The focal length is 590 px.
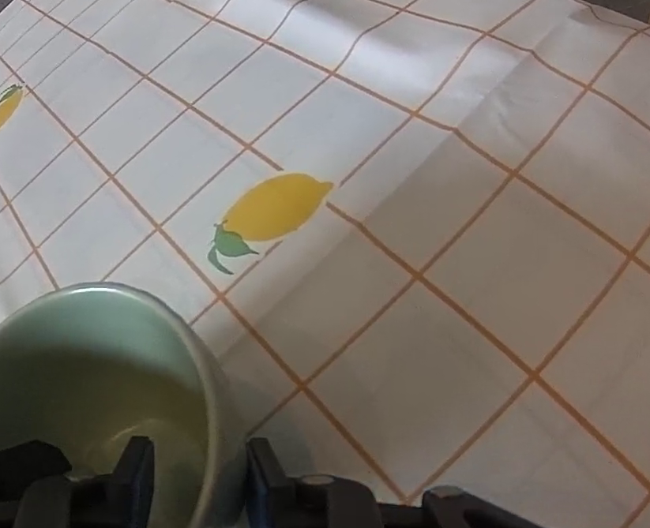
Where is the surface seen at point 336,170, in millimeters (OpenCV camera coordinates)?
(5, -34, 215)

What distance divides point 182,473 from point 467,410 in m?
0.080

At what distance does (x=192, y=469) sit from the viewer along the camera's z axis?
0.482 ft

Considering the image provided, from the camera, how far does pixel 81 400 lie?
0.503ft

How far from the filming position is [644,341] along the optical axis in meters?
0.152

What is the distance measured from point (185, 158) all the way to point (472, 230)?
0.126 metres

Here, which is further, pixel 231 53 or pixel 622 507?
pixel 231 53

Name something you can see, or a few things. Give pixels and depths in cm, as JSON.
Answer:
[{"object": "green bowl", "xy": [82, 364], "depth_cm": 15.1}]

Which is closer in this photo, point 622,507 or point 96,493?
point 96,493

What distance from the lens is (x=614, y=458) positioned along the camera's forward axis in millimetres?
139

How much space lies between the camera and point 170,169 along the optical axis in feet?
0.804

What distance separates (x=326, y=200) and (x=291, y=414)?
0.255ft

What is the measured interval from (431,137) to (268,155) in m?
0.065

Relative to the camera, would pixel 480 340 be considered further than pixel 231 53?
No

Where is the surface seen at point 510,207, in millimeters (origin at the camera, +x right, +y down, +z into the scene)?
(61, -19, 186)

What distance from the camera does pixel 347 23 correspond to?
0.836 ft

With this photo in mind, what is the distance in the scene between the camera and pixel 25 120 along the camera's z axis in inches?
12.24

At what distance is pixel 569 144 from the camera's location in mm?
190
